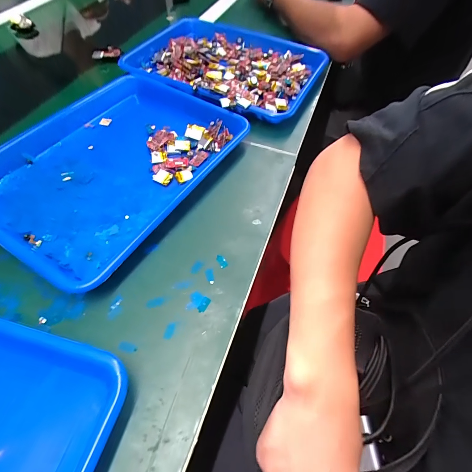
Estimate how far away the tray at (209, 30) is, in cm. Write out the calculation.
Endpoints: (119, 65), (329, 61)
Real size ≈ 41.6 cm
Size in pixels = √((329 - 119)² + (65 - 61)²) = 210 px
Focal length ≈ 280 px
Distance from the camera = focal length × real size / size in pixels = 280 × 41.6 / 210 = 55.5 cm
